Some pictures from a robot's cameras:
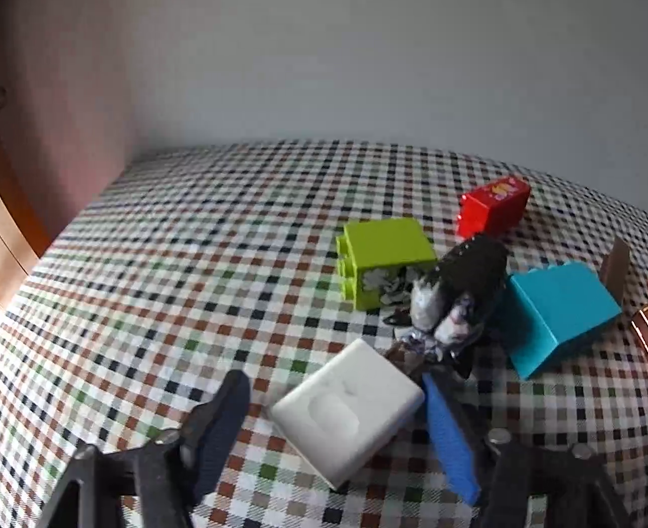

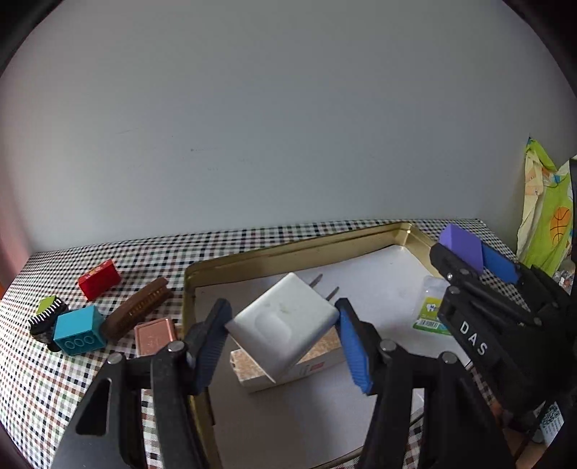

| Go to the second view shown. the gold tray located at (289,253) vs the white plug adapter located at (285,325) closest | the white plug adapter |
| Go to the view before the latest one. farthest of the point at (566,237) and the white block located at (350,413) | the point at (566,237) |
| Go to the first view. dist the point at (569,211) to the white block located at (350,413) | 29.9 centimetres |
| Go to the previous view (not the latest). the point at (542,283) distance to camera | 12.7 centimetres |
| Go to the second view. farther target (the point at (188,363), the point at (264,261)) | the point at (264,261) |
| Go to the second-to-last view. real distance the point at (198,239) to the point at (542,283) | 22.8 centimetres |
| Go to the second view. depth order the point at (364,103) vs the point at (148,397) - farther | the point at (364,103) |
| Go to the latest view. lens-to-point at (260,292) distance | 24.2 centimetres |
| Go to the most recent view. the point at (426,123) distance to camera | 27.8 centimetres |
